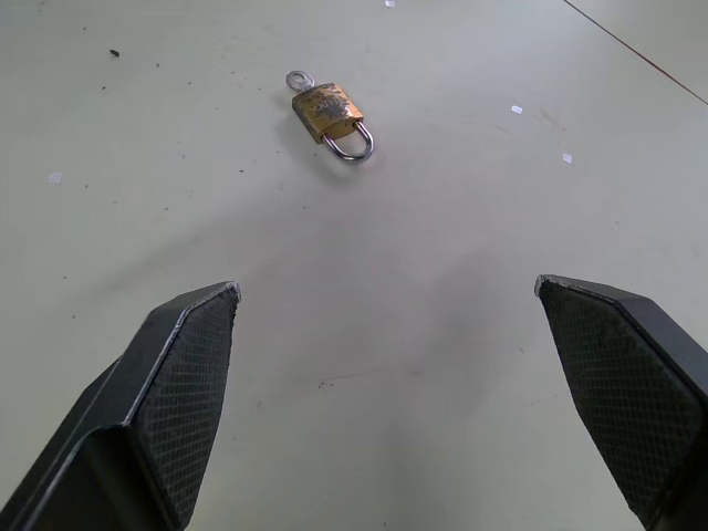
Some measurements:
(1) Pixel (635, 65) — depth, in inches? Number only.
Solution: 8.6
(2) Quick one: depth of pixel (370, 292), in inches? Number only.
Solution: 5.6
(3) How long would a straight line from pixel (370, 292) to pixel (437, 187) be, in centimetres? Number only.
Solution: 5.3
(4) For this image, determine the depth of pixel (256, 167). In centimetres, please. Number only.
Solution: 16.5
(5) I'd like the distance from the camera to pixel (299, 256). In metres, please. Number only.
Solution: 0.149
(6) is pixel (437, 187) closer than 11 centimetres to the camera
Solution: Nope
